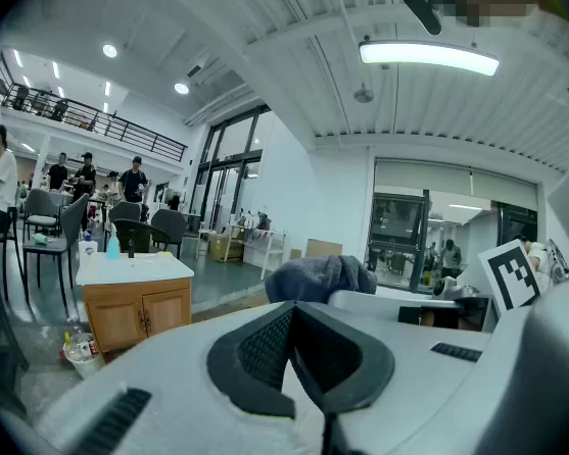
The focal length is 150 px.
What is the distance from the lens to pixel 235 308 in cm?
150.5

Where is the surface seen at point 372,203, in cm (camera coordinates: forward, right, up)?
(227.1, 142.7, 39.2)

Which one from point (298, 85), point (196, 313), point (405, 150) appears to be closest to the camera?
point (196, 313)

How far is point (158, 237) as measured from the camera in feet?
3.717

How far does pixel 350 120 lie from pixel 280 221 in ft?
7.279

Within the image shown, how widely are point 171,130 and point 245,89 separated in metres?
3.617

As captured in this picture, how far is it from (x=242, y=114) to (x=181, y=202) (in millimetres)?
3967

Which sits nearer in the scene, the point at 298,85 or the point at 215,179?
the point at 298,85

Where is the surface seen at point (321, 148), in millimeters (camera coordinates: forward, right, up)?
(2732, 700, 1538)

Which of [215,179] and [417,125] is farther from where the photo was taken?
[215,179]

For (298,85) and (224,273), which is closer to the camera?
(298,85)

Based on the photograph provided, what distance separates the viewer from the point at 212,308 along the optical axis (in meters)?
1.408

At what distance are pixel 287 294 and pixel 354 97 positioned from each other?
1.888m

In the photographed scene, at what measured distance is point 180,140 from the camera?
17.756 ft

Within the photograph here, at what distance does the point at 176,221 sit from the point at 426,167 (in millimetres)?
3916

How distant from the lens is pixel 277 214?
3.114 meters

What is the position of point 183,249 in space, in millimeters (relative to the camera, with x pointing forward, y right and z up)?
(3090, -2237, -488)

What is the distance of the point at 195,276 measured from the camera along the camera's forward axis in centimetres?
189.3

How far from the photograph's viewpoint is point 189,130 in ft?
18.347

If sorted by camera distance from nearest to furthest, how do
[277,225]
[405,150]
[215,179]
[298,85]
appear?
[298,85], [405,150], [277,225], [215,179]

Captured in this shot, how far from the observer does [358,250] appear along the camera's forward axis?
7.511 feet

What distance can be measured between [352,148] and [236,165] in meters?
3.394

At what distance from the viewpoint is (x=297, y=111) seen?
202.4 cm
